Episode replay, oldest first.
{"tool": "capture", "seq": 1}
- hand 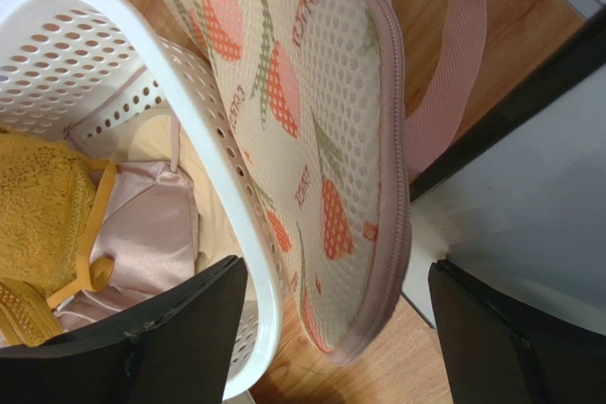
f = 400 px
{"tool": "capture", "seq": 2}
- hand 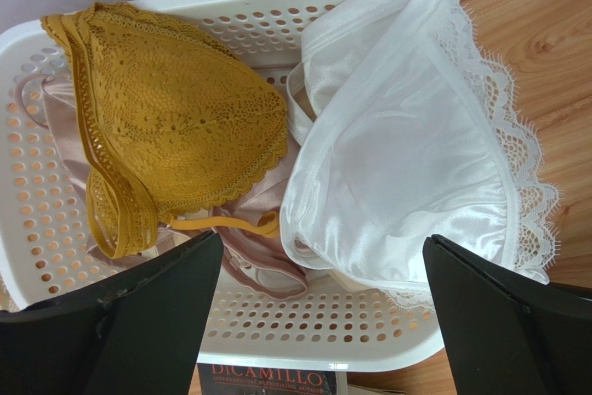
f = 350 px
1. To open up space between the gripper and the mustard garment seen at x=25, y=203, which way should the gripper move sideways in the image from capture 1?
right
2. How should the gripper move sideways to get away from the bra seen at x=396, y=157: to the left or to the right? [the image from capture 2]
left
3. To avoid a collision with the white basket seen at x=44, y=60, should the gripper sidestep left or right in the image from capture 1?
right
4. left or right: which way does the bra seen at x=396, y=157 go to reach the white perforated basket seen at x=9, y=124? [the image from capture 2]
left
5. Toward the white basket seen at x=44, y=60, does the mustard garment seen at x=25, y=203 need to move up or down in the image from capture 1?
up
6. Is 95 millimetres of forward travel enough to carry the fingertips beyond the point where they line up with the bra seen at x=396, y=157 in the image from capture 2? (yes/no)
yes
